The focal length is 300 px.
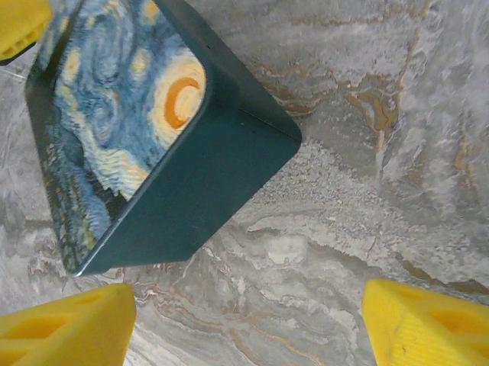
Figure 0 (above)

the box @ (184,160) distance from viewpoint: 4.7 in.
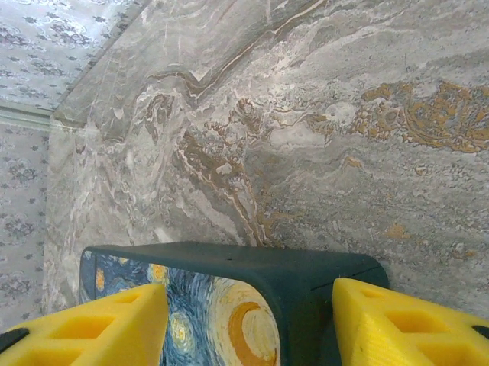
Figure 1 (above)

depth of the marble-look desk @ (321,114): 6.5 in.
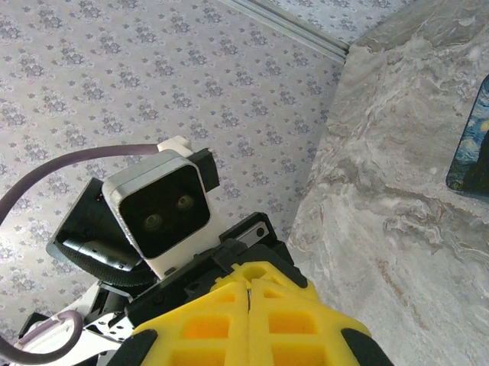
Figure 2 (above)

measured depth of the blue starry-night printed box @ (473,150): 11.2 in.
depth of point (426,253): 15.0 in.
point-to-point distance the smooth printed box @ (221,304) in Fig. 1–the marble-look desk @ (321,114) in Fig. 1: 4.5 in.
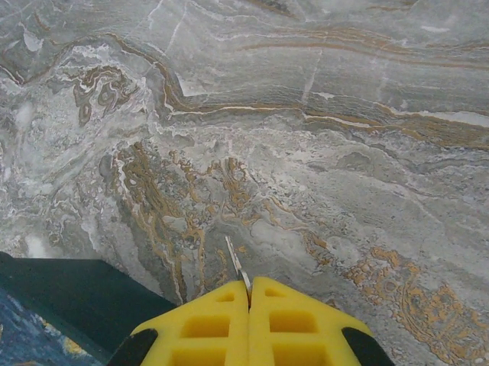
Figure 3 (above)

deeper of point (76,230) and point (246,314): Point (76,230).
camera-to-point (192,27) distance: 8.3 in.
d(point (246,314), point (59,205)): 7.1 in.
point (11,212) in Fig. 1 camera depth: 23.6 in.
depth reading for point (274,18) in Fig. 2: 30.6 in.
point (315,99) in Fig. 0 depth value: 6.4 in.
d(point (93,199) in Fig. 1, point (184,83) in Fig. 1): 9.1 in.
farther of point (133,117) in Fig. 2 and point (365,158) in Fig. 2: Point (133,117) in Fig. 2.
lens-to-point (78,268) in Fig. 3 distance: 5.6 in.
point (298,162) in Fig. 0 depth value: 6.5 in.
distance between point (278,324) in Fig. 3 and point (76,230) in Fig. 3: 6.5 in.
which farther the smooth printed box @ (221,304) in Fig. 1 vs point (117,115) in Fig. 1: Point (117,115) in Fig. 1.
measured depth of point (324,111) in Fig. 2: 33.4 in.
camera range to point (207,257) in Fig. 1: 5.0 in.
